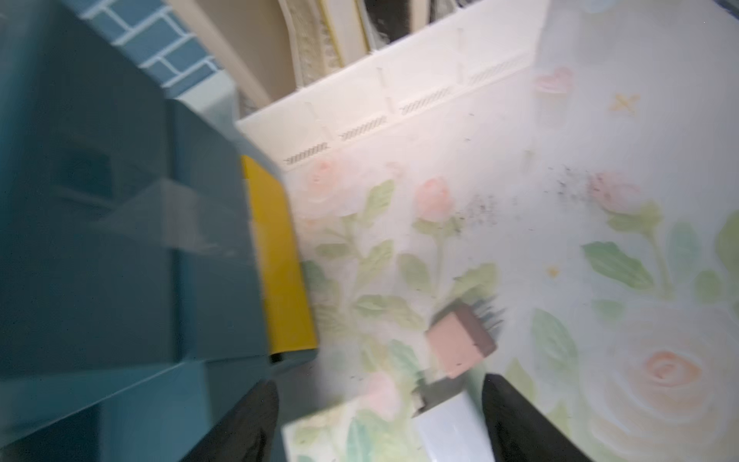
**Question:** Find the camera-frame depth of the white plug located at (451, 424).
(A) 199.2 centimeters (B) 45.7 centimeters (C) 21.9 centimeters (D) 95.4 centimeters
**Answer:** C

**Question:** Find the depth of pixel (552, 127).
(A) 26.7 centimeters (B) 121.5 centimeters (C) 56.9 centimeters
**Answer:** A

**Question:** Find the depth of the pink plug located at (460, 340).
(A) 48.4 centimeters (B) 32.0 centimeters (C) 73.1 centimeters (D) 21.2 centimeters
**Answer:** D

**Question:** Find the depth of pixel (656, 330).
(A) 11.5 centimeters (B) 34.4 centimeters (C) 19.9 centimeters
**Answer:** C

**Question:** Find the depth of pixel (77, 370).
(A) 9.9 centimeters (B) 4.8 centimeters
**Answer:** A

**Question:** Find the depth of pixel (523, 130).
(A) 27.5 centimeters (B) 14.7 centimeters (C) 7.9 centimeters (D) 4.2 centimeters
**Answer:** A

